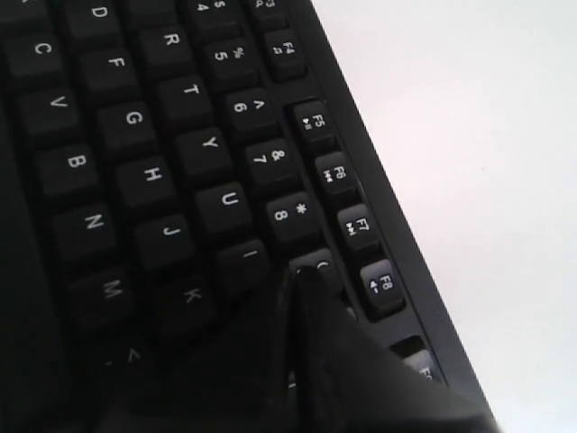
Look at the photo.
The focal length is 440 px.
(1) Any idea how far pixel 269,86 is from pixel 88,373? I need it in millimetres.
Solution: 103 millimetres
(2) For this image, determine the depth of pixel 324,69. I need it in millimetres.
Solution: 160 millimetres
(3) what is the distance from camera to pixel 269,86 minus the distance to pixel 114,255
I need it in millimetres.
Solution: 30 millimetres
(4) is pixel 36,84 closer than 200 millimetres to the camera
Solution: yep
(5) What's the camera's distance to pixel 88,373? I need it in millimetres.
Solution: 115 millimetres
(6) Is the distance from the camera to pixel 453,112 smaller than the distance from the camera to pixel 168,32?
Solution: nope
